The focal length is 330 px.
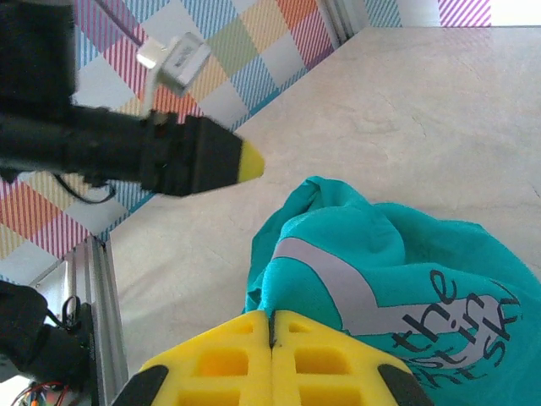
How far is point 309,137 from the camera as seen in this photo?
543mm

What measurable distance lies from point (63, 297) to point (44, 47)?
0.51 meters

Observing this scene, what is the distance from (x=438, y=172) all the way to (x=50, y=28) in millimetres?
373

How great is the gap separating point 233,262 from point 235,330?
361mm

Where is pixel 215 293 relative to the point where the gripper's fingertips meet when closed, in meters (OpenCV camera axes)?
(-0.065, 0.077, 0.321)

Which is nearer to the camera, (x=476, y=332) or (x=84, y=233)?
(x=476, y=332)

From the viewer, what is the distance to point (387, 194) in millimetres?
386

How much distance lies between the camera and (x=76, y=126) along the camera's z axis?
0.23m

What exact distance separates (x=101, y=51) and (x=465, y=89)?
1.917 ft

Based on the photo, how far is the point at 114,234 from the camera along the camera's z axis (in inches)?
25.60

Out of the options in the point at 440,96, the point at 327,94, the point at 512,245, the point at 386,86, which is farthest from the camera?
the point at 327,94

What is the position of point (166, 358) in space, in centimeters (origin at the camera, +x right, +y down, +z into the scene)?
(-2.0, 3.1, 6.6)

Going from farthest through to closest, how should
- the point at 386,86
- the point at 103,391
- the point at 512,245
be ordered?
the point at 386,86 > the point at 103,391 > the point at 512,245

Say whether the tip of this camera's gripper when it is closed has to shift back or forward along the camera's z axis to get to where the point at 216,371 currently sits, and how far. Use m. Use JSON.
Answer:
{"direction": "back", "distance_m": 0.020}

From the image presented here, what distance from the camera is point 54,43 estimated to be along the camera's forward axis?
0.20 meters

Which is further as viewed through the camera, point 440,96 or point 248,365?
point 440,96

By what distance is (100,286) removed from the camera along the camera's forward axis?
1.843ft

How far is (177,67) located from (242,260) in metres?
0.25

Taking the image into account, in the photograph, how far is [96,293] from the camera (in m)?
0.54

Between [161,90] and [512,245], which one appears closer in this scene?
[512,245]

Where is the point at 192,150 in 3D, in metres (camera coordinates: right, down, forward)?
(-0.054, -0.040, 0.244)

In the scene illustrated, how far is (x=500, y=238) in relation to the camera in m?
0.29

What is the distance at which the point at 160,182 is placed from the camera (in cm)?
24.5

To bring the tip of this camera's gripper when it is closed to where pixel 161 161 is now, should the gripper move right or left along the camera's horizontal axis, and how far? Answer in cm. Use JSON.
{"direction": "left", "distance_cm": 7.6}

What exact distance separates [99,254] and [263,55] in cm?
53.8

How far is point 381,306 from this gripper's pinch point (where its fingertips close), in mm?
45

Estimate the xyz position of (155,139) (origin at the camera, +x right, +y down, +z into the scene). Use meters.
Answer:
(-0.079, -0.046, 0.236)
